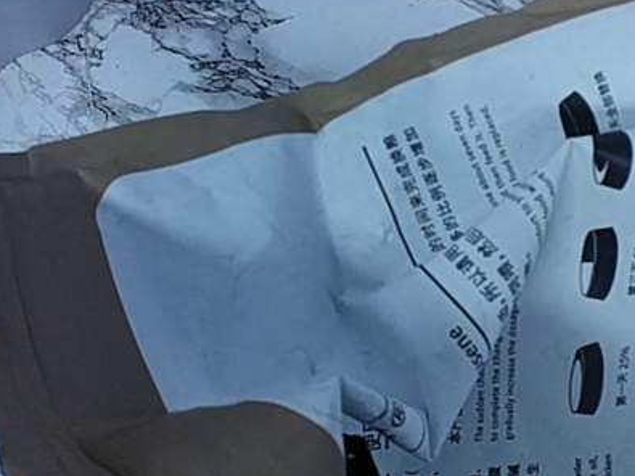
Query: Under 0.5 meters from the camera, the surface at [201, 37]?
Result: Yes.
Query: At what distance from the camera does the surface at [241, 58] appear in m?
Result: 0.28 meters.
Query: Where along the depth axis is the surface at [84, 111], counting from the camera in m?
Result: 0.28 meters.
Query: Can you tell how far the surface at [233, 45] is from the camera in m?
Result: 0.28 meters.
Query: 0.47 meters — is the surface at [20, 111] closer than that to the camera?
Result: Yes.
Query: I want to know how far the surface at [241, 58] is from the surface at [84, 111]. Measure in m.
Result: 0.09 meters.
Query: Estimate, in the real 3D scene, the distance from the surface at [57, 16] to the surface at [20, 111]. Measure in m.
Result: 0.06 meters.
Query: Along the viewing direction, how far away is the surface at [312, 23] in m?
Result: 0.29 meters.
